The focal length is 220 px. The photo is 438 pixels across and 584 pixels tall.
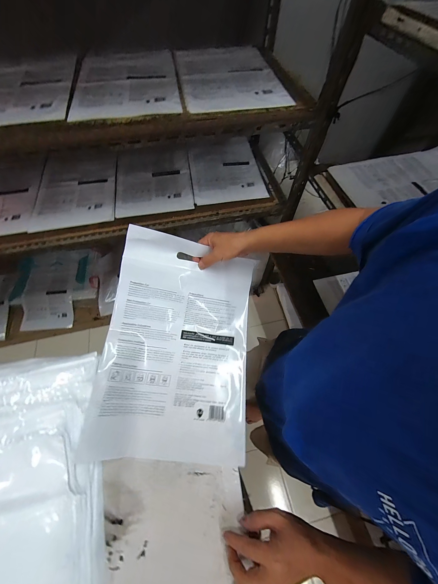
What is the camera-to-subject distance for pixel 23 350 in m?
1.28

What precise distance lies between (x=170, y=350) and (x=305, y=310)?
2.083ft

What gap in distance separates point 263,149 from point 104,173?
84.6 centimetres

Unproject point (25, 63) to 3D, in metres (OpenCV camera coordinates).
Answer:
(-0.672, -0.792, 0.753)

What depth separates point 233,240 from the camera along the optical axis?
439 millimetres

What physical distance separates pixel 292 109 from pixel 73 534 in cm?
102.1

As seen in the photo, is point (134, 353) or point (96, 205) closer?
point (134, 353)

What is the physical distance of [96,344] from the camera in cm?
139.7

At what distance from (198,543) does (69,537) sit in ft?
0.62

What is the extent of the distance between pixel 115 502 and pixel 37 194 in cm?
113.3

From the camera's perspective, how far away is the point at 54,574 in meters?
0.30

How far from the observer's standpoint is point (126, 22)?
0.72 meters

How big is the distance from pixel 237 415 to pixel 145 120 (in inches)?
30.06

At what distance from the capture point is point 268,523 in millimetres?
335

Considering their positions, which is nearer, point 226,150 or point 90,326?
point 226,150

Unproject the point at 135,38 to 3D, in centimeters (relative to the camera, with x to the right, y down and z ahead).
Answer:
(-30.3, -91.9, 78.3)

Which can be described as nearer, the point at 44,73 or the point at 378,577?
the point at 378,577

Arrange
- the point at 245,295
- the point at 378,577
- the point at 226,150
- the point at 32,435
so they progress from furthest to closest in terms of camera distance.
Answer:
1. the point at 226,150
2. the point at 245,295
3. the point at 32,435
4. the point at 378,577

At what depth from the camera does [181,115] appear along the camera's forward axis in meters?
0.60

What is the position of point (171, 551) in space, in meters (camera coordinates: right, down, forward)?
(-0.073, 0.401, 0.339)

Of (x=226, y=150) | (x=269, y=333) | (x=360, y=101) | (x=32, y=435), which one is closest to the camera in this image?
(x=32, y=435)

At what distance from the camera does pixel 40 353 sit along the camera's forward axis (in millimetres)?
1281

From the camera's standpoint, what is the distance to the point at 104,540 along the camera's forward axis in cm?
34.4
